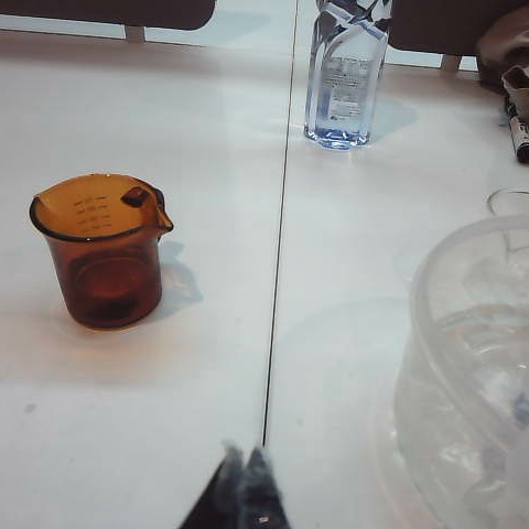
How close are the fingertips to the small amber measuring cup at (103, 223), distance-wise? My estimate: 207 millimeters.
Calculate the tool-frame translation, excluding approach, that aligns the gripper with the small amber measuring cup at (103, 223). Move 98 millimeters left and 42 millimeters down.
